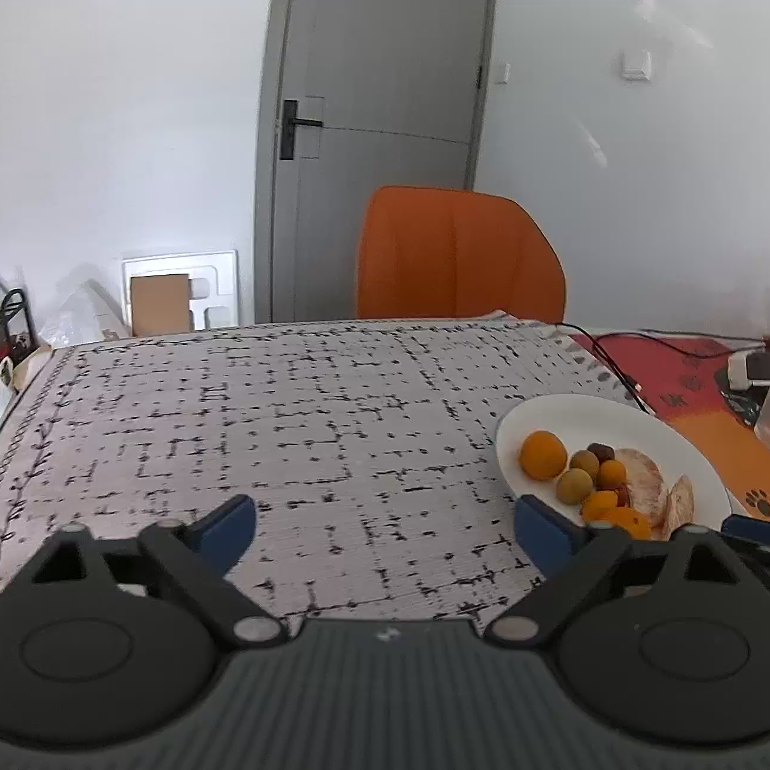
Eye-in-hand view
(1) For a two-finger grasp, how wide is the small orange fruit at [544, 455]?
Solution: 3.6 cm
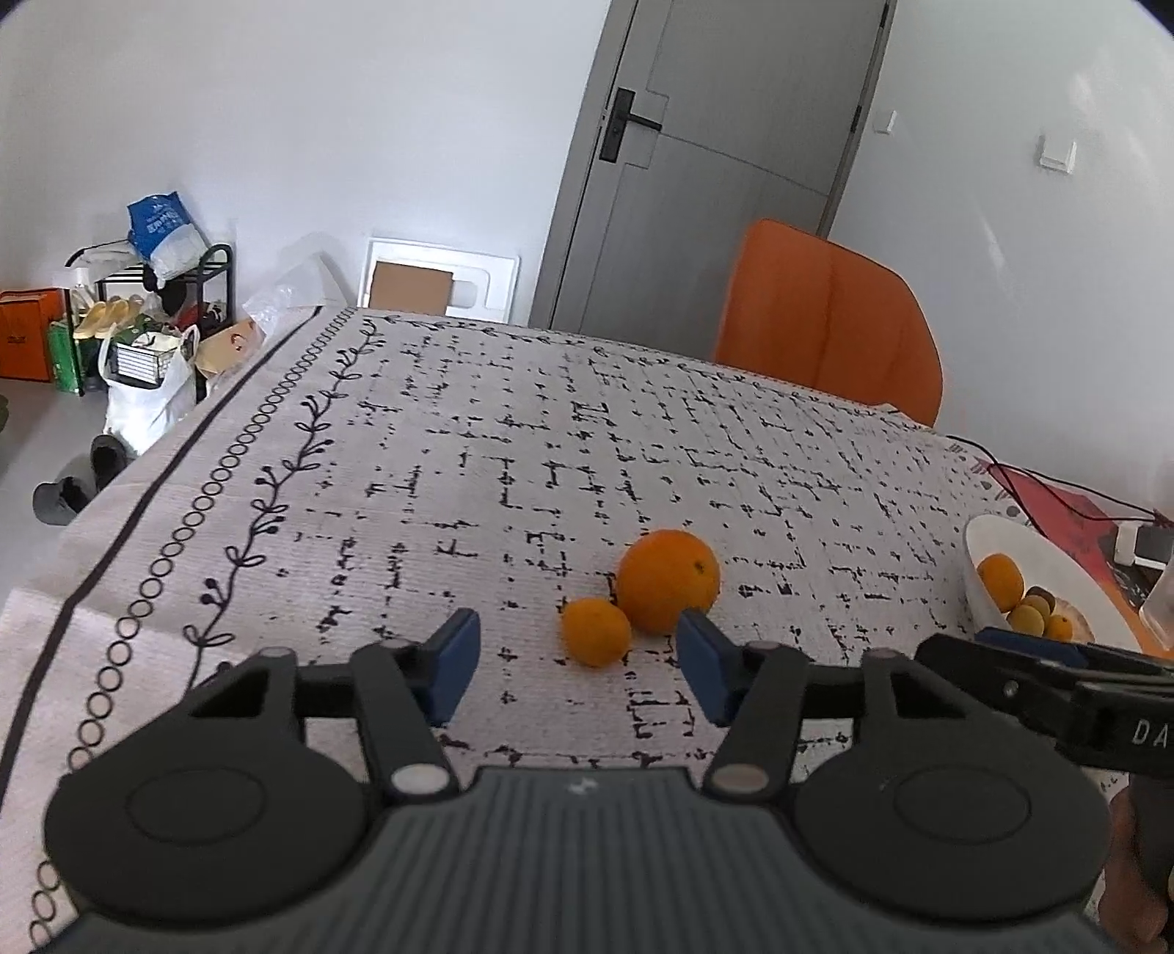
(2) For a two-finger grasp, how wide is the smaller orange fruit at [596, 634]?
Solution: 2.4 cm
